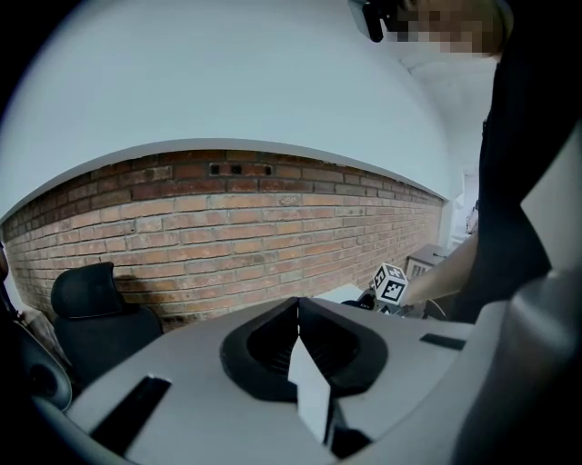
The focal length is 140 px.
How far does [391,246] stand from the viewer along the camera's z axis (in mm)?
982

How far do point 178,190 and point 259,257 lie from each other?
1.311 ft

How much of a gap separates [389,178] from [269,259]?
972 millimetres

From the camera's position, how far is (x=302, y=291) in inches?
26.70

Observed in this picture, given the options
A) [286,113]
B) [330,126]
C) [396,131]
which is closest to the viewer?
[286,113]

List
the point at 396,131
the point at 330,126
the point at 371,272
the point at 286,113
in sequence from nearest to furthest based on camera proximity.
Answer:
the point at 286,113 < the point at 330,126 < the point at 396,131 < the point at 371,272

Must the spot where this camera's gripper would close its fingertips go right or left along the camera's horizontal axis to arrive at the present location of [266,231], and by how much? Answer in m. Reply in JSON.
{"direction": "left", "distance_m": 0.111}

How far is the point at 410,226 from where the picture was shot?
1.101m

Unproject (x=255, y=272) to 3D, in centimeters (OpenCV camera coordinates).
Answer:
(-15.4, 17.1, 55.9)

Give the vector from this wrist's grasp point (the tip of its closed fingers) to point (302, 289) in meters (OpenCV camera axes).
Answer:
(0.044, 0.243, 0.564)

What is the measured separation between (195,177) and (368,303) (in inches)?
27.98

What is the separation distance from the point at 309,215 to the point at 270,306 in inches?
21.61

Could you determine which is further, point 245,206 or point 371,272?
point 371,272

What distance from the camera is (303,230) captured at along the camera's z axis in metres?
0.616

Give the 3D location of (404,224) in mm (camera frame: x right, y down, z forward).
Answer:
(995, -62, 1026)

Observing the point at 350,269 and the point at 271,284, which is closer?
the point at 271,284

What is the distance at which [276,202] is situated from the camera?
0.545 meters

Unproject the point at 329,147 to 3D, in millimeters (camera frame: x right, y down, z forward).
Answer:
(132, -298, 432)

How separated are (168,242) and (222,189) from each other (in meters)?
0.281

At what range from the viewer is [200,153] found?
1.291ft

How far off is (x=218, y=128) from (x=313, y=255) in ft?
2.034

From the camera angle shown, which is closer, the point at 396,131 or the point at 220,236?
the point at 220,236

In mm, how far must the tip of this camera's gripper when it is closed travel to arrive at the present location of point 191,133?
439

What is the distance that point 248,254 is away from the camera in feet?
1.752

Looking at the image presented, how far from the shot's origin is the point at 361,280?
2.877 feet

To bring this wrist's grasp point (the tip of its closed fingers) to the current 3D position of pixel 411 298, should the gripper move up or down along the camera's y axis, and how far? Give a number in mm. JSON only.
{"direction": "down", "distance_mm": 124}

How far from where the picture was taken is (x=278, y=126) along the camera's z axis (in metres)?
0.350
